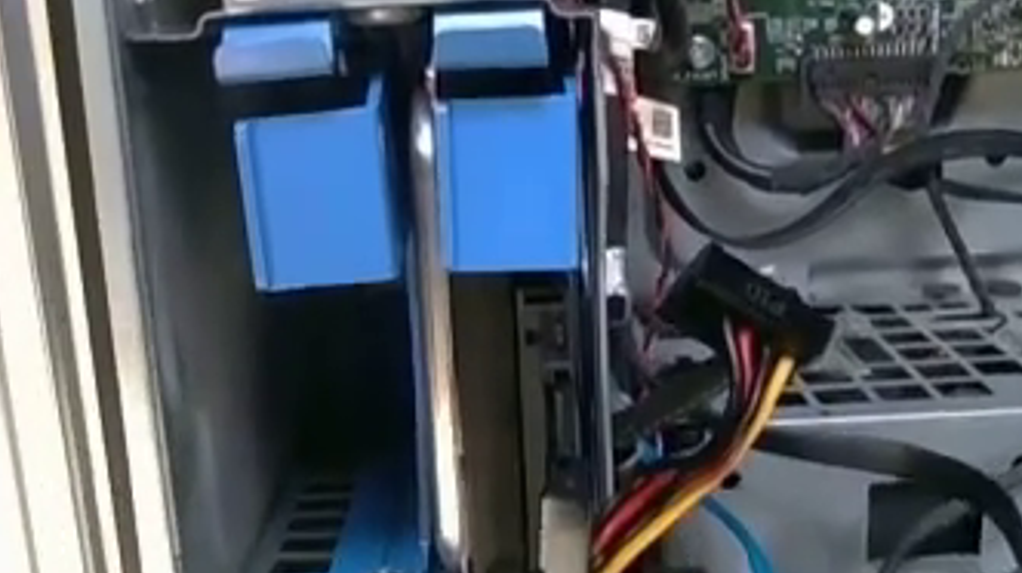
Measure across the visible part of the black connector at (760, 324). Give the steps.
Physical span ≈ 2.4 cm
Edge pixels: (679, 276), (814, 357)
Span in pixels = √((814 − 679)² + (357 − 276)²) = 157 px
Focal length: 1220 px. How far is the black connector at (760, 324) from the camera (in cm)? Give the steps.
Distance from the camera = focal length × physical span / span in pixels = 1220 × 2.4 / 157 = 18.6 cm
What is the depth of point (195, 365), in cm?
21.3
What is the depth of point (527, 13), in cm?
17.7
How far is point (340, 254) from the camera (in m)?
0.184
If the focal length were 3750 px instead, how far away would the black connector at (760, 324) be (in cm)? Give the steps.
Distance from the camera = focal length × physical span / span in pixels = 3750 × 2.4 / 157 = 57.3 cm
